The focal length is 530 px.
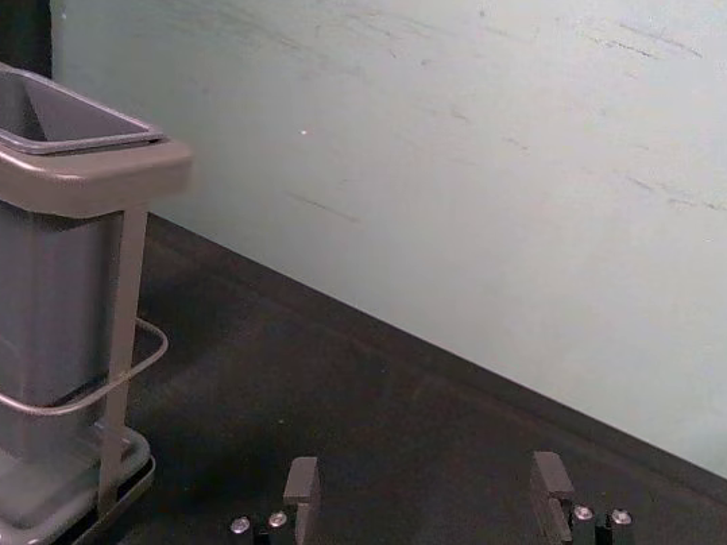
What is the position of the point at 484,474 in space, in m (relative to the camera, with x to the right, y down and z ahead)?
(0.074, 0.123, 0.318)

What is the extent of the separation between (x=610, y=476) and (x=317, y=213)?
523 mm

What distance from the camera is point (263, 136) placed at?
2.458 ft

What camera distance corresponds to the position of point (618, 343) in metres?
0.663

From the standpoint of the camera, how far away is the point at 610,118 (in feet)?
1.913

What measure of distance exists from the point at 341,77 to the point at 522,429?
0.499 m

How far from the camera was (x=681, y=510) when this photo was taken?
0.336 meters

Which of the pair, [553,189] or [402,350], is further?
[553,189]

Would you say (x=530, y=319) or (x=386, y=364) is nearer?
(x=386, y=364)

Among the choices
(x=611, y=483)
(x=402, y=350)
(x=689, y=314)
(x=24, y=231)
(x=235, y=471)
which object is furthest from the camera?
(x=689, y=314)

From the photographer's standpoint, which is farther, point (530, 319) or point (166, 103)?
point (166, 103)

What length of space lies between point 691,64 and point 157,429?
1.965ft

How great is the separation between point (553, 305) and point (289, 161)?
0.408 m

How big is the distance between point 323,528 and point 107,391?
133 mm

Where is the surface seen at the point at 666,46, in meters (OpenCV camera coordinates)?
(0.318, -0.238, 0.540)

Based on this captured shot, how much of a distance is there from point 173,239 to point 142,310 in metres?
0.101

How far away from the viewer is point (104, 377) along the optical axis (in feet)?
0.672

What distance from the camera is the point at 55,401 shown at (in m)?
0.186

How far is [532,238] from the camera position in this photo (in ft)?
2.169

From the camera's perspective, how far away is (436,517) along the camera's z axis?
282 millimetres

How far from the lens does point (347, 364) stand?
1.218 feet

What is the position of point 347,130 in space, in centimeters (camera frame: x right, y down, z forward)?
(-2.1, -18.7, 70.2)

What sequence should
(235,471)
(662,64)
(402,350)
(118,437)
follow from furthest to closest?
(662,64) > (402,350) > (235,471) > (118,437)
